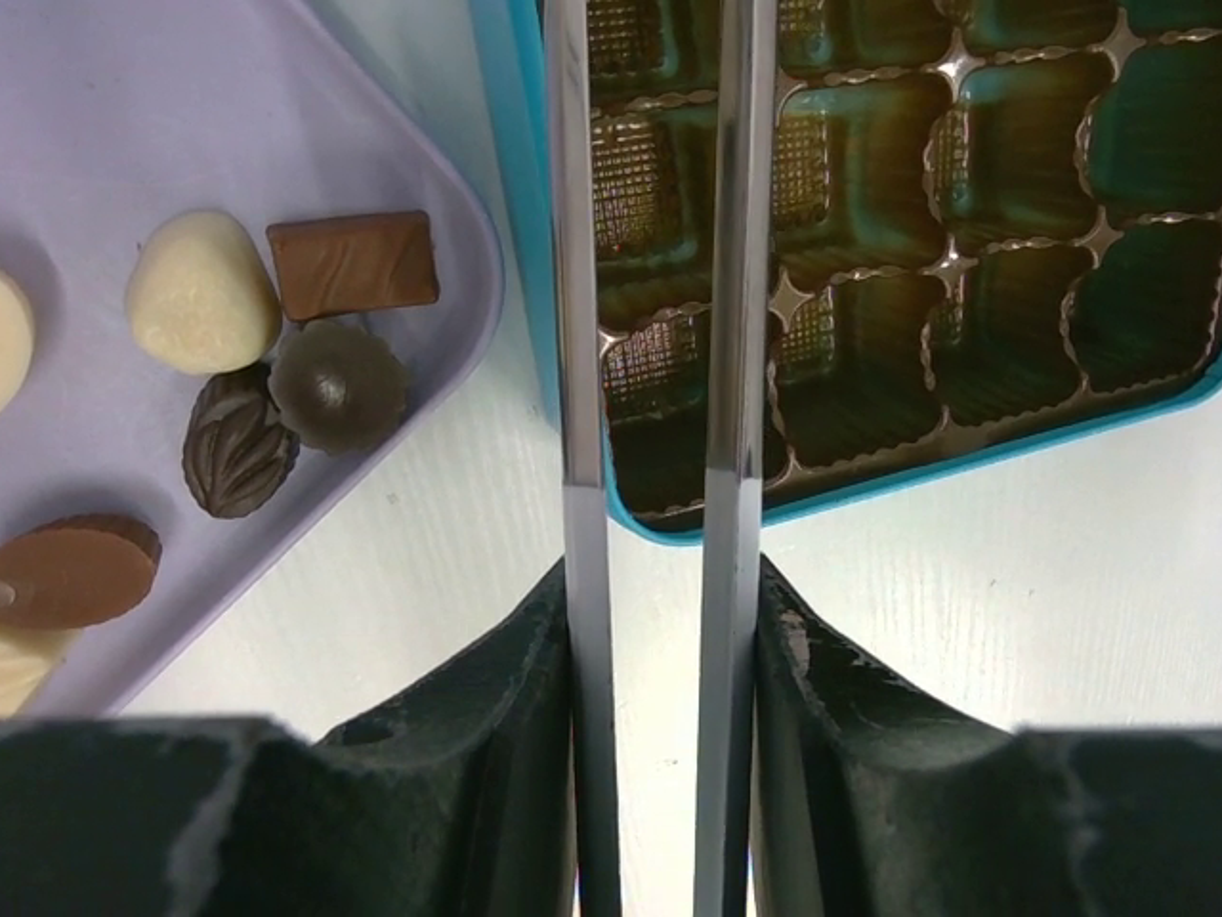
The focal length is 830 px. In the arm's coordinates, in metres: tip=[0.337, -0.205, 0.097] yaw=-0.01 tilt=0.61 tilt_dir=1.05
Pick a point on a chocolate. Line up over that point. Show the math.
Chocolate: pixel (356, 266)
Going straight down, the gripper lands at: (621, 502)
Gap right in the picture ~ -0.047 m
Gap up in the picture ~ 0.047 m
Picture right, in the arm's axes = (cos(yaw), sin(yaw)) = (cos(-0.01), sin(-0.01)) = (1.000, -0.010)
Picture up, in the arm's axes = (-sin(yaw), cos(yaw)) = (0.010, 1.000)
Move = gap right * picture right + gap up * picture up = -0.047 * (1.000, -0.010) + 0.047 * (0.010, 1.000) = (-0.047, 0.047) m
Goal = tip + move = (0.337, -0.205) + (-0.047, 0.047) = (0.290, -0.158) m
Length of the move = sqrt((-0.047)**2 + 0.047**2) = 0.066 m
Lined up before moving (within 0.02 m)? 0.066 >= 0.02, so no
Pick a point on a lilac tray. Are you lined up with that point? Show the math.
Lilac tray: pixel (63, 119)
Going straight down, the gripper lands at: (621, 502)
Gap right in the picture ~ -0.100 m
Gap up in the picture ~ 0.076 m
Picture right, in the arm's axes = (cos(yaw), sin(yaw)) = (cos(-0.01), sin(-0.01)) = (1.000, -0.010)
Picture up, in the arm's axes = (-sin(yaw), cos(yaw)) = (0.010, 1.000)
Move = gap right * picture right + gap up * picture up = -0.100 * (1.000, -0.010) + 0.076 * (0.010, 1.000) = (-0.099, 0.077) m
Goal = tip + move = (0.337, -0.205) + (-0.099, 0.077) = (0.238, -0.128) m
Length of the move = sqrt((-0.099)**2 + 0.077**2) = 0.125 m
Lined up (within 0.02 m)? 0.125 >= 0.02, so no
